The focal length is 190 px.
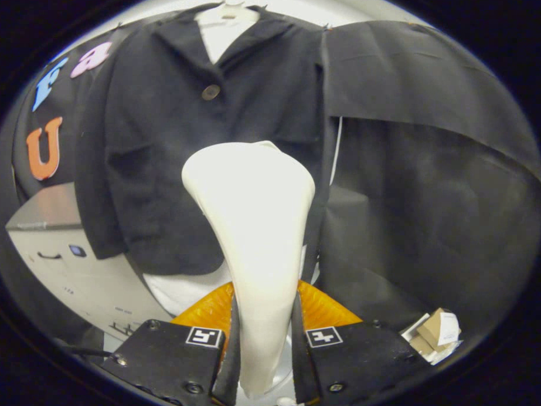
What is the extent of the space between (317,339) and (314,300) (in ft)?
0.14

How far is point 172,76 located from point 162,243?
0.28 m

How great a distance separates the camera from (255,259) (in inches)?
4.03

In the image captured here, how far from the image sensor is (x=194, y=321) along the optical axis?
72mm

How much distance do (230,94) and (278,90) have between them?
0.08 metres

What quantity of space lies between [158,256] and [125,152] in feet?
0.61

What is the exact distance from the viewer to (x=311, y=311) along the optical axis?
88 millimetres

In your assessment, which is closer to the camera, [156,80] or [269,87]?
[156,80]

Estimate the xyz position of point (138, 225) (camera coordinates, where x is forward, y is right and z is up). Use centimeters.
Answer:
(23.0, -19.8, -3.7)

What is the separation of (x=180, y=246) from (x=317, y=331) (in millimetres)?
241

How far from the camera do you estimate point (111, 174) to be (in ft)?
0.64

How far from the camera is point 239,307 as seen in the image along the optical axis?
0.10 m

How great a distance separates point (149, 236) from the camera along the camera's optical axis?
240 millimetres

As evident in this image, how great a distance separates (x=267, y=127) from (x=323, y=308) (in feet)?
0.86

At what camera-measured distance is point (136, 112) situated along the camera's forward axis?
6.85 inches

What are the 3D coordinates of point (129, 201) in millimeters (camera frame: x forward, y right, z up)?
(217, -203, 3)

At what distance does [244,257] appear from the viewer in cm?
10.3

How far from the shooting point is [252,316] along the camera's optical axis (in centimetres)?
9.0

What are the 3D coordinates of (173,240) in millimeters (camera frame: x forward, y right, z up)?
(246, -141, -62)
